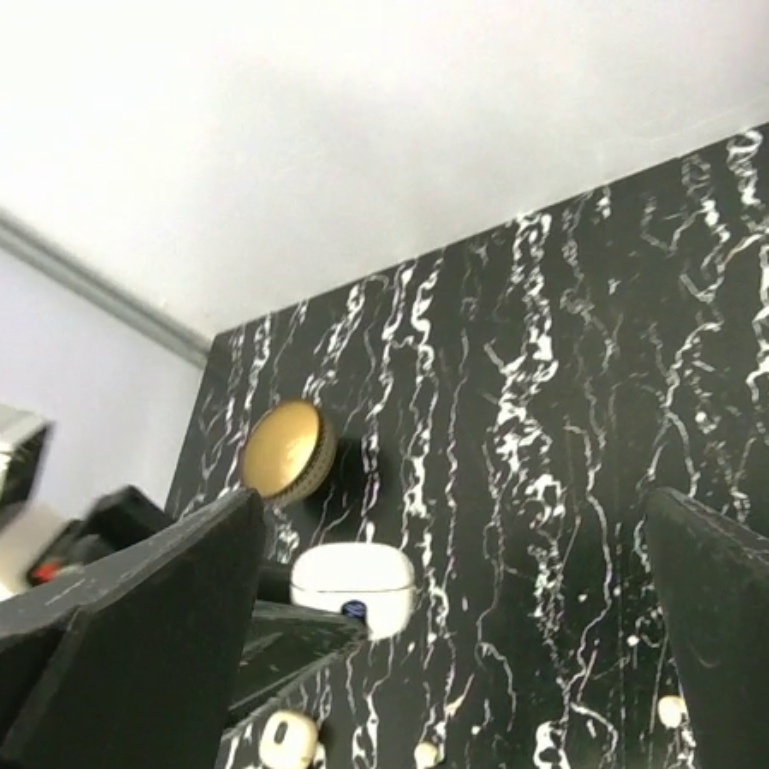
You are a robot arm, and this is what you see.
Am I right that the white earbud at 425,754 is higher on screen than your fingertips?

No.

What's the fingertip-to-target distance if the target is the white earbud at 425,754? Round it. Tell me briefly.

Distance is 42cm.

